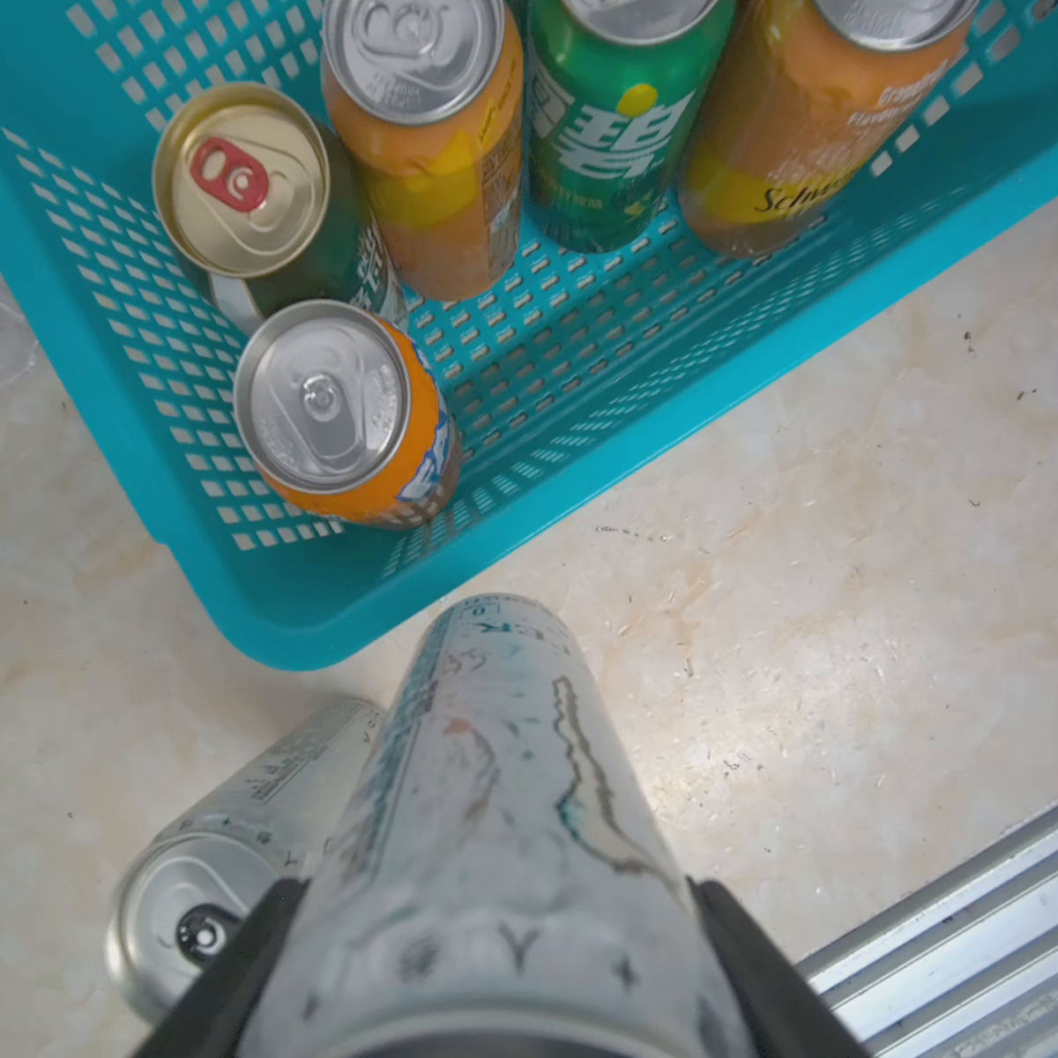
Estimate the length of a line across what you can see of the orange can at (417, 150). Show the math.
Real size ≈ 5.7 cm
Edges: (349, 150), (521, 150)
Size in the image = 521 − 349 = 172 px
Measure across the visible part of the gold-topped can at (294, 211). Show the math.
Real size ≈ 5.8 cm
Edges: (184, 254), (361, 185)
Size in the image = √((361 − 184)² + (254 − 185)²) = 190 px
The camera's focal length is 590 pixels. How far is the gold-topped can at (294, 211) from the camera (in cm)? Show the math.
Depth = focal length × real size / size in the image = 590 × 5.8 / 190 = 18.0 cm
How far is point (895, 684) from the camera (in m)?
0.28
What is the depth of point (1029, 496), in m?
0.28
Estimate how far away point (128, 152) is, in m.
0.26
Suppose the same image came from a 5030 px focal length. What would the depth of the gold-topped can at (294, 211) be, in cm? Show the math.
Depth = focal length × real size / size in the image = 5030 × 5.8 / 190 = 153.5 cm
